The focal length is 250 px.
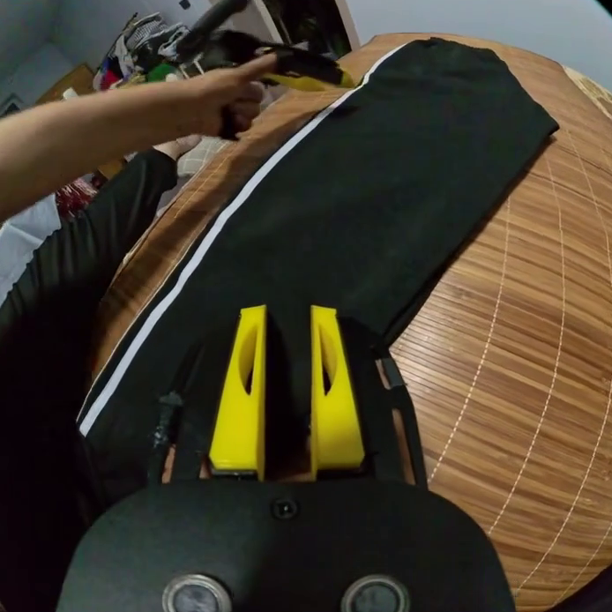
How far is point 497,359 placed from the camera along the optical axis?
13.4 centimetres

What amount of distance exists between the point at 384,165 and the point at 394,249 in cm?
8.7

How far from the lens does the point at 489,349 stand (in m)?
0.14

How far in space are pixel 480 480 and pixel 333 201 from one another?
0.729 ft

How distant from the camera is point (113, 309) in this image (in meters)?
0.29

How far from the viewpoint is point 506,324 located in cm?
14.0

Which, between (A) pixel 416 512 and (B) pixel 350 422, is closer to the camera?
(A) pixel 416 512

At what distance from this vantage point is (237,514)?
40 millimetres

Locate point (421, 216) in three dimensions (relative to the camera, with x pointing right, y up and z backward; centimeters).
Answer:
(8.4, 6.6, -16.5)

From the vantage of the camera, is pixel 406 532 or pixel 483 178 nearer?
pixel 406 532

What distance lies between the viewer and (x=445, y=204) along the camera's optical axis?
165 millimetres

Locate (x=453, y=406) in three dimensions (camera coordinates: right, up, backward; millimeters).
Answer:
(94, -61, -132)

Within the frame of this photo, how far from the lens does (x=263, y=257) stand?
0.20m

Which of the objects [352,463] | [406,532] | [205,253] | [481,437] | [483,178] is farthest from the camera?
[205,253]

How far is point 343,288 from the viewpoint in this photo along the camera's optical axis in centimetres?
16.3

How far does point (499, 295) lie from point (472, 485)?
0.13m

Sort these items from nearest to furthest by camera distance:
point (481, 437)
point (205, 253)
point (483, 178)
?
point (481, 437)
point (483, 178)
point (205, 253)

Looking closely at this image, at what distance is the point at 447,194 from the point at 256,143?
324 millimetres

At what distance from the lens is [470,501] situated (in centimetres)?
10.1

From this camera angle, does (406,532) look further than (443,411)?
No

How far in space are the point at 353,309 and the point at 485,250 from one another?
4.89 inches

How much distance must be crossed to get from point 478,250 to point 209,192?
34.1 centimetres

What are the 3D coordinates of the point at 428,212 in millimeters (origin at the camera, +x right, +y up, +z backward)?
(90, 69, -165)
